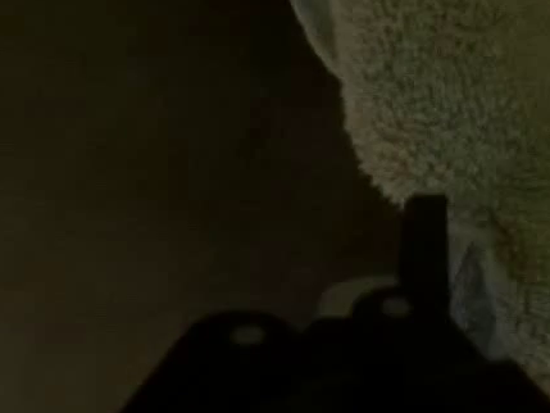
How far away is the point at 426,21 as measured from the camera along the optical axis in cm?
17.6

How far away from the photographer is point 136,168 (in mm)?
344

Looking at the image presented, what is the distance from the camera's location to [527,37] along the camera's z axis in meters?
0.181

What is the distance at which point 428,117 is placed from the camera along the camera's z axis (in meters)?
0.179

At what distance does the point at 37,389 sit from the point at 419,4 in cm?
25.6

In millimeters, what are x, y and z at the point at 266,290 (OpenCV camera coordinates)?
(-2, 31, 363)

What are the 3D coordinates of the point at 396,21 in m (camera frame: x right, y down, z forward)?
(0.023, -0.035, 0.177)

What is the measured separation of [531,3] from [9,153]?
212 mm

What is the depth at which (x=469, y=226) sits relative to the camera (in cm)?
18.0

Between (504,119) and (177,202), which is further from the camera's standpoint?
(177,202)

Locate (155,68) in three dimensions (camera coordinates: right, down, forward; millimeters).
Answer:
(-39, -47, 329)

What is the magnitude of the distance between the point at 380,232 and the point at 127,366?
10.8 centimetres

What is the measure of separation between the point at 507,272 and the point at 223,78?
0.173 metres

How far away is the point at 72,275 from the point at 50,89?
7.0cm

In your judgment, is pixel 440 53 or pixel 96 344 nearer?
pixel 440 53

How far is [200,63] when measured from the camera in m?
0.328

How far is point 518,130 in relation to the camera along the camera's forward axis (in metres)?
0.178

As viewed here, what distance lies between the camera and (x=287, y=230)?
354 millimetres

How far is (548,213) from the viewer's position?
0.589 ft

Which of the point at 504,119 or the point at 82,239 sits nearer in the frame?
the point at 504,119
